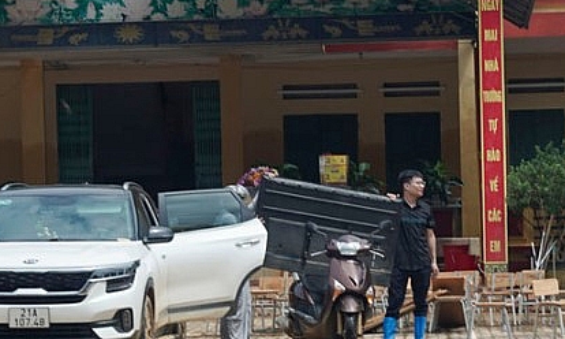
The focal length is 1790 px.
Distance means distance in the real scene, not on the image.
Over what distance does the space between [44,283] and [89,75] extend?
63.9ft

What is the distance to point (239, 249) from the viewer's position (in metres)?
16.3

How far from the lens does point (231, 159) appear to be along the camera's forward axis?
104 feet

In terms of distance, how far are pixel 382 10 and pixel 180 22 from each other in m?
3.21

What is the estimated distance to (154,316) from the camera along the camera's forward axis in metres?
15.4

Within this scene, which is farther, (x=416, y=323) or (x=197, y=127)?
(x=197, y=127)

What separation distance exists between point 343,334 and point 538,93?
649 inches

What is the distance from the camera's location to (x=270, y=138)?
33.5 metres

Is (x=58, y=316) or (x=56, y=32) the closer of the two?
(x=58, y=316)

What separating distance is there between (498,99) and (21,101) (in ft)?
39.0

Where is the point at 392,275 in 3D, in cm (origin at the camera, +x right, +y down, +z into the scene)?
(108, 104, 1764)

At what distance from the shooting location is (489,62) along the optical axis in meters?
23.3

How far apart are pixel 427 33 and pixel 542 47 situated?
13.0 ft

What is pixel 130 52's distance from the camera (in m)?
29.8

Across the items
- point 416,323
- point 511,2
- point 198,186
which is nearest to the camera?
point 416,323

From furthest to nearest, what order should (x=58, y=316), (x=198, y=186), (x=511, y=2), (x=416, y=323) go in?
1. (x=198, y=186)
2. (x=511, y=2)
3. (x=416, y=323)
4. (x=58, y=316)

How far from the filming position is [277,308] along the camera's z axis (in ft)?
74.4

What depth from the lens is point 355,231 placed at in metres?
18.9

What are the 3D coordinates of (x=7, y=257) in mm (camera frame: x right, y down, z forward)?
(-2269, 726, 14705)

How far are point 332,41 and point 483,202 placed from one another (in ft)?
19.0

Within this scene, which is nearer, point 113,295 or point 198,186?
point 113,295

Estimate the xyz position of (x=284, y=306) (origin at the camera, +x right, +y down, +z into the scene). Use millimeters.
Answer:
(25, 1685, 21962)

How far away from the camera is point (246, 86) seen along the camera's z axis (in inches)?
1321
